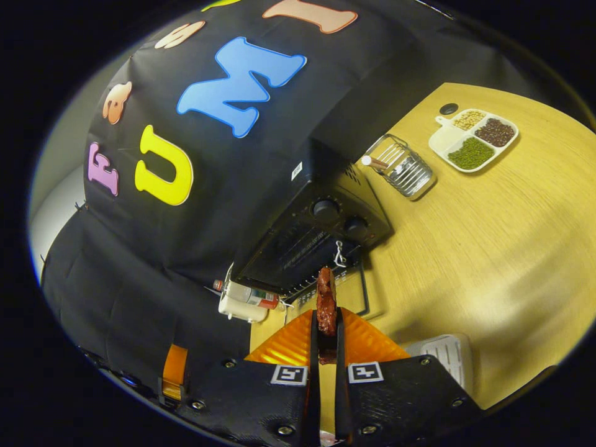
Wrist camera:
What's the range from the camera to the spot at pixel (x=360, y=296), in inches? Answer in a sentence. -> Seen from the camera, the spot at pixel (x=360, y=296) lies at a depth of 12.0 in.
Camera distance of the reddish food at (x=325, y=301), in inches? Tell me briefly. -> The reddish food at (x=325, y=301) sits 4.5 in from the camera.
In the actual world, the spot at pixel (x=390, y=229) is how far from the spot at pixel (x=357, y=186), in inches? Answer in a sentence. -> The vector from the spot at pixel (x=390, y=229) to the spot at pixel (x=357, y=186) has a length of 4.2 in.
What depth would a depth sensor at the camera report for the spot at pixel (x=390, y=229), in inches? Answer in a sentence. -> The spot at pixel (x=390, y=229) lies at roughly 13.0 in from the camera.
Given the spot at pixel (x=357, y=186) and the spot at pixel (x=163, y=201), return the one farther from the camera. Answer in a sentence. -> For the spot at pixel (x=357, y=186) versus the spot at pixel (x=163, y=201), the deeper object is the spot at pixel (x=163, y=201).
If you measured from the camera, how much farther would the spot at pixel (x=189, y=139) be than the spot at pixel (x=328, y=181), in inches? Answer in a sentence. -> The front-to-back separation from the spot at pixel (x=328, y=181) back to the spot at pixel (x=189, y=139) is 10.6 in.
